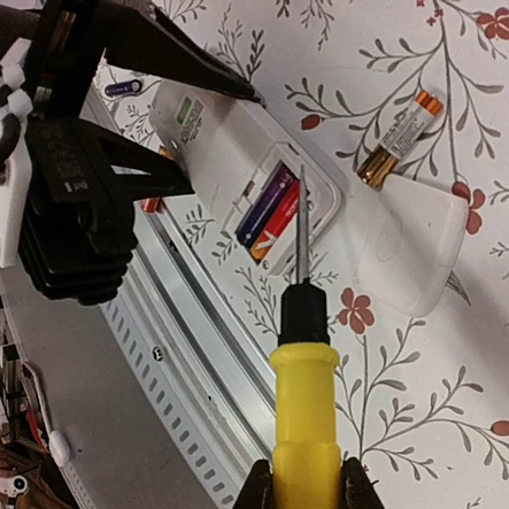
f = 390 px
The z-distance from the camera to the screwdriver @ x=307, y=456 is 8 centimeters.
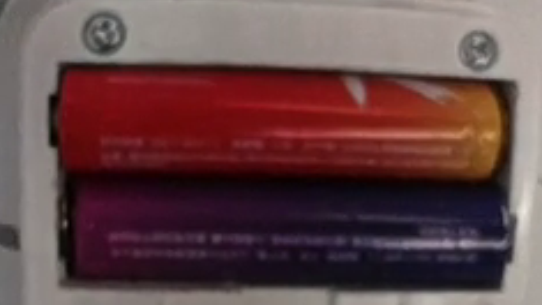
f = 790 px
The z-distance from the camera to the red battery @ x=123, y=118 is 7 centimeters.
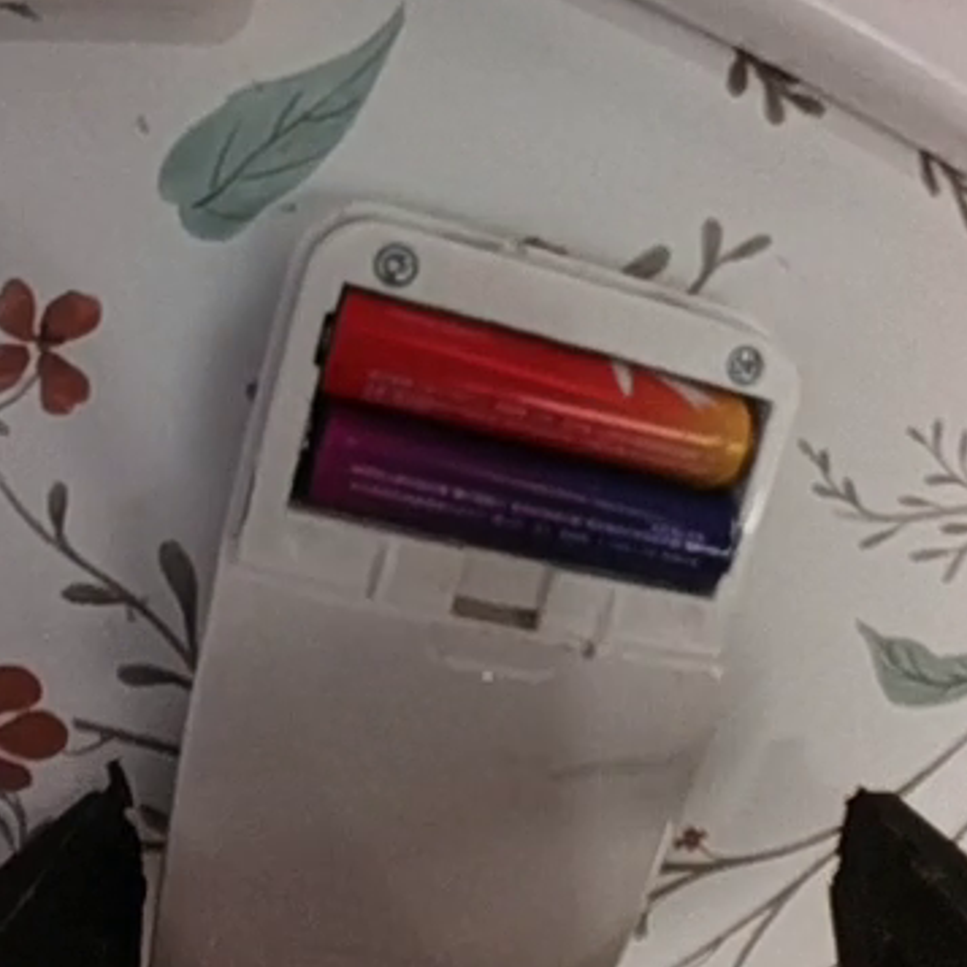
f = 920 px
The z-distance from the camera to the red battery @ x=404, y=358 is 8 centimeters.
